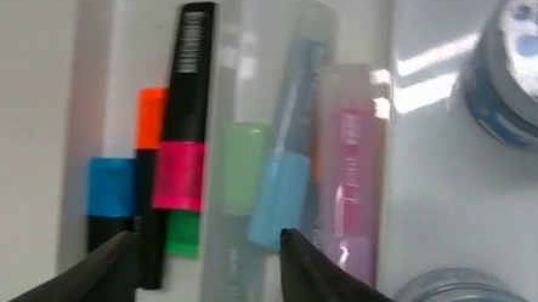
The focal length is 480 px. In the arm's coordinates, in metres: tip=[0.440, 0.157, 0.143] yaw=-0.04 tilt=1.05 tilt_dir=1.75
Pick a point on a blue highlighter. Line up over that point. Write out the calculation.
Blue highlighter: at (278, 211)
Spot straight below the gripper: (271, 242)
Gap right in the picture ≈ 0.003 m
Gap up in the picture ≈ 0.014 m
Picture right, in the arm's axes = (cos(yaw), sin(yaw)) = (cos(-0.04), sin(-0.04)) = (0.999, -0.040)
Picture up, in the arm's axes = (-sin(yaw), cos(yaw)) = (0.040, 0.999)
Move = gap right × picture right + gap up × picture up = 0.003 × (0.999, -0.040) + 0.014 × (0.040, 0.999) = (0.004, 0.014) m
Target = tip + move = (0.440, 0.157) + (0.004, 0.014) = (0.444, 0.171) m
Length of the move = √(0.004² + 0.014²) = 0.015 m
Lined up to begin with (within 0.02 m)? 0.015 < 0.02, so yes
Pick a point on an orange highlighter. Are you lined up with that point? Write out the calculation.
Orange highlighter: at (152, 100)
Spot straight below the gripper: (271, 242)
Gap right in the picture ≈ -0.061 m
Gap up in the picture ≈ 0.074 m
Picture right, in the arm's axes = (cos(yaw), sin(yaw)) = (cos(-0.04), sin(-0.04)) = (0.999, -0.040)
Picture up, in the arm's axes = (-sin(yaw), cos(yaw)) = (0.040, 0.999)
Move = gap right × picture right + gap up × picture up = -0.061 × (0.999, -0.040) + 0.074 × (0.040, 0.999) = (-0.058, 0.076) m
Target = tip + move = (0.440, 0.157) + (-0.058, 0.076) = (0.382, 0.233) m
Length of the move = √((-0.058)² + 0.076²) = 0.096 m
Lined up (within 0.02 m)? 0.096 ≥ 0.02, so no
